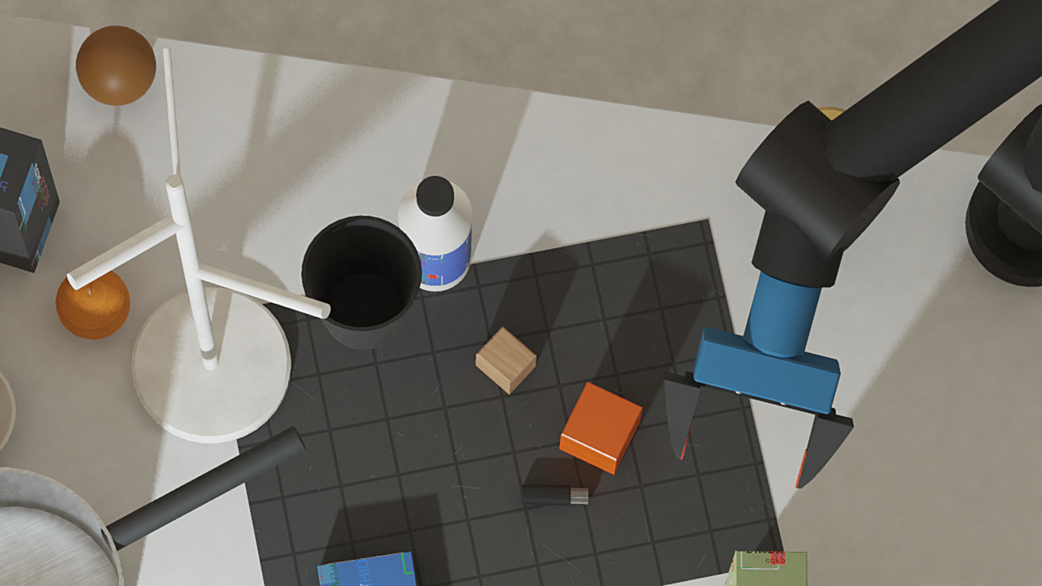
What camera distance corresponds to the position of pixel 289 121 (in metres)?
3.434

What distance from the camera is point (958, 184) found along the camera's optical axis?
3431 mm

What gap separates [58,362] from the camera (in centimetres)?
337.3

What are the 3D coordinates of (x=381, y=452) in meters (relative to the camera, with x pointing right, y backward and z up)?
(-0.114, -3.356, -0.130)

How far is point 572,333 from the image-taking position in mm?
3387

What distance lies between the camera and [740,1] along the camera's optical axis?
13.820 feet

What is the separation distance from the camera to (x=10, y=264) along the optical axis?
3.391 m

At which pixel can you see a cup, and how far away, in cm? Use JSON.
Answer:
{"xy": [362, 279], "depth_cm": 315.8}

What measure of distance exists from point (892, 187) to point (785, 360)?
0.148m

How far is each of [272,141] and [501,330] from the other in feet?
0.856

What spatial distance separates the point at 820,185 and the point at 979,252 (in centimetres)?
48.8

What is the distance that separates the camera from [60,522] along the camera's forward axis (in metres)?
3.331

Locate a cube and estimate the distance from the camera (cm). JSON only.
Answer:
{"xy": [601, 428], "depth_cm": 331.4}

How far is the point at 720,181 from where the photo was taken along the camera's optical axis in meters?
3.427

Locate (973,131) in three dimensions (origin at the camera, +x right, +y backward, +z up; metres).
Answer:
(0.460, -4.178, 0.164)

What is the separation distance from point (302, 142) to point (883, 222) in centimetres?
48.9
